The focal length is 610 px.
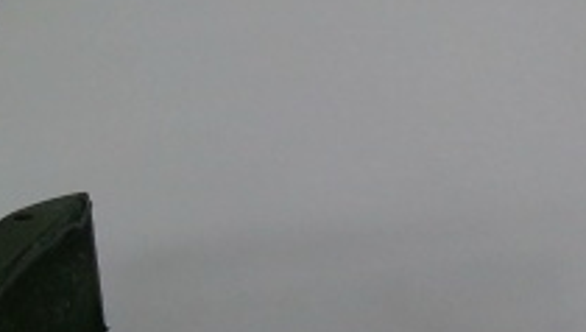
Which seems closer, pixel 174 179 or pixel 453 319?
pixel 453 319

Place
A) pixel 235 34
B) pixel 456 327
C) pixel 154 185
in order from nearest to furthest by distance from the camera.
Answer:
1. pixel 456 327
2. pixel 154 185
3. pixel 235 34

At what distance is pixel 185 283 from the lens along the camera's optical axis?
0.158 metres

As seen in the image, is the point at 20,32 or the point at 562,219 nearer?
the point at 562,219

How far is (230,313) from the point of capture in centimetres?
15.1

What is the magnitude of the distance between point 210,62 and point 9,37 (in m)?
0.082

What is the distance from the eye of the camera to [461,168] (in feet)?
0.599

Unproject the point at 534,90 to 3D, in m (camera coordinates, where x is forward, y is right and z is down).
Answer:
(0.207, 0.082, -0.025)

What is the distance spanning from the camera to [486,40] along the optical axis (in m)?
0.228

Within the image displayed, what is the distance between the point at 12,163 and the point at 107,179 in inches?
1.29

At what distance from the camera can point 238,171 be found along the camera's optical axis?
0.611 feet

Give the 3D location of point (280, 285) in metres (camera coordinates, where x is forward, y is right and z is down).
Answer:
(0.156, -0.003, 0.031)

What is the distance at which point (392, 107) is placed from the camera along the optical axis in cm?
20.4

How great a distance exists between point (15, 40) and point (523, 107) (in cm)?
19.0

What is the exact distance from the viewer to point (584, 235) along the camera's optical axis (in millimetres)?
163

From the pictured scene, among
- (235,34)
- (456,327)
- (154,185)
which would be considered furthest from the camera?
(235,34)

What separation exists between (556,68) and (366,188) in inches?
3.54

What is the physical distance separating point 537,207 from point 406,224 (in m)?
0.038

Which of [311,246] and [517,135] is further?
[517,135]

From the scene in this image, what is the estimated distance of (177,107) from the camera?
208mm

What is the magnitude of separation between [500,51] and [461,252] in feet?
0.312

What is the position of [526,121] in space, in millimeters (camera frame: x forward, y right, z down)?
(197, 76, -14)

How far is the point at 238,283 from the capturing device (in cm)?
15.8
